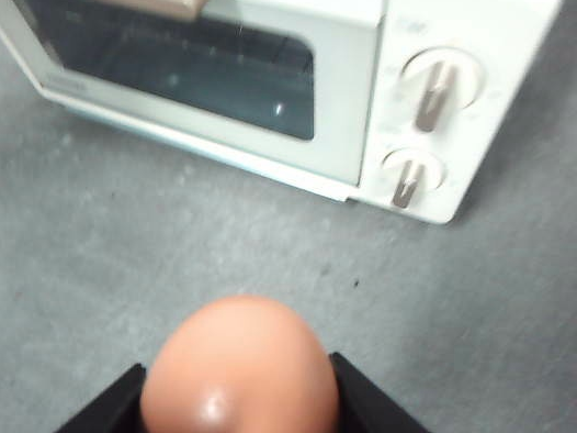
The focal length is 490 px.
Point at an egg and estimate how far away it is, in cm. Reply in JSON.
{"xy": [239, 397], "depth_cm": 8.7}
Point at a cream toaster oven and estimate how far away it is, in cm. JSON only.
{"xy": [371, 98], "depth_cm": 27.0}
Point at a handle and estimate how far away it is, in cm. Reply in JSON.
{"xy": [183, 10], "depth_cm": 23.6}
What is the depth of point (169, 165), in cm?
43.1
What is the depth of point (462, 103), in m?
0.240
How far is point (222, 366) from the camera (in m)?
0.090
